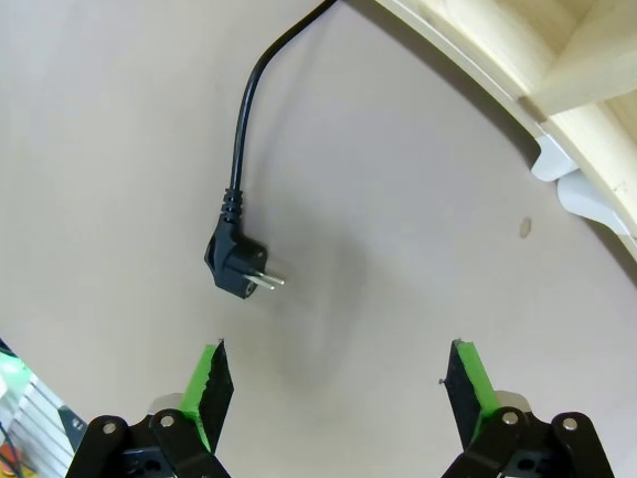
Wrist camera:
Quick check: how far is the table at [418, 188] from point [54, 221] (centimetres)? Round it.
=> distance from the table at [418, 188] to point [54, 221] is roughly 28 centimetres
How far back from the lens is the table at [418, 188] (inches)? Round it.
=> The table at [418, 188] has a depth from the camera of 11 inches.
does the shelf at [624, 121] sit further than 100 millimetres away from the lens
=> Yes
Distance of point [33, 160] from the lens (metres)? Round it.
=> From where the picture was taken, point [33, 160] is about 0.27 metres away.
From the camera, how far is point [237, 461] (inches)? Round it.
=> Measured from the camera, point [237, 461] is 11 inches away.
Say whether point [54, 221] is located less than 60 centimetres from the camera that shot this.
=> Yes
